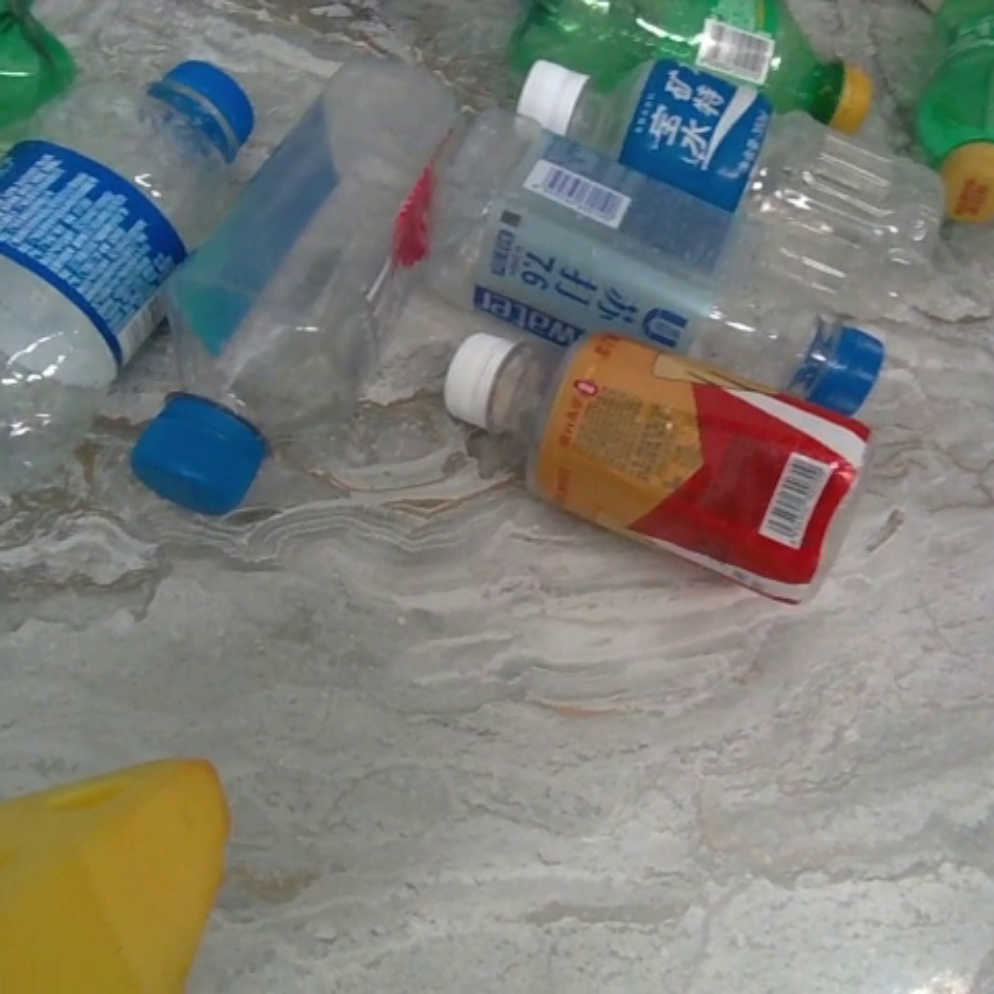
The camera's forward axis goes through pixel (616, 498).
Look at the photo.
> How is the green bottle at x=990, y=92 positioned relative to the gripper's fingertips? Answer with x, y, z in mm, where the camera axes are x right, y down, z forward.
[162, -212, 258]
